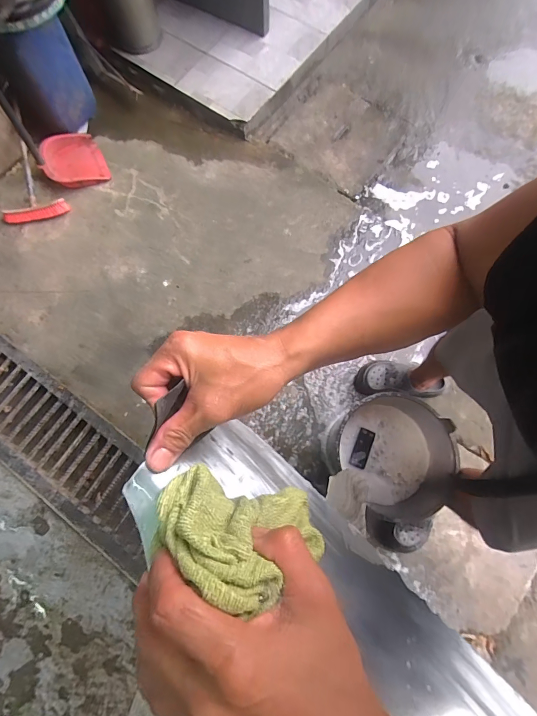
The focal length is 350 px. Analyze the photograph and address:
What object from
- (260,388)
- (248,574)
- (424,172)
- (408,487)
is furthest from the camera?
(424,172)

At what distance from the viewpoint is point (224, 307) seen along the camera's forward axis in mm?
1308

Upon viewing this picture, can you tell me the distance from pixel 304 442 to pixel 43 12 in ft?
5.28

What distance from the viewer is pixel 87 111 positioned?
4.720 feet

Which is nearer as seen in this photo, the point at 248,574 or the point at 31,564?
the point at 248,574

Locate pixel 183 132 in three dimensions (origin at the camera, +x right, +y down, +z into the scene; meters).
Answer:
(-0.399, -1.059, 1.524)

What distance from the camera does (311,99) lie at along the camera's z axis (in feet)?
5.31

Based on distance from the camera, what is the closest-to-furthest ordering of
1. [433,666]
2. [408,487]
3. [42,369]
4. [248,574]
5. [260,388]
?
[248,574] < [260,388] < [433,666] < [408,487] < [42,369]

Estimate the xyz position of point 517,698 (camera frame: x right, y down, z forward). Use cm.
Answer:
(21.4, 29.1, 33.8)

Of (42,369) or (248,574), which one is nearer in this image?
(248,574)

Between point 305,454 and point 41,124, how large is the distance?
1.79 metres

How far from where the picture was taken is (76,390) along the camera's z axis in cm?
121.7

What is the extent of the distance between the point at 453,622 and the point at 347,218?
4.594ft

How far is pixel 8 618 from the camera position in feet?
3.58

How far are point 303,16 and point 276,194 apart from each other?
3.515 ft

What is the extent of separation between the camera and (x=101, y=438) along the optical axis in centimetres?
122.8

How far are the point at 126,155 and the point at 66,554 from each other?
1.55 m

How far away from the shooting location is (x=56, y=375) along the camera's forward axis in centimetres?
122.6

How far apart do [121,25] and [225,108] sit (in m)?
0.61

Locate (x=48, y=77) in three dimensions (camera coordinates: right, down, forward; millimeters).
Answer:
(-864, -1106, 1235)

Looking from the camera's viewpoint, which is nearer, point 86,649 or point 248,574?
point 248,574

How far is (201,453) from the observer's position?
0.29m

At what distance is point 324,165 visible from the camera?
1521mm
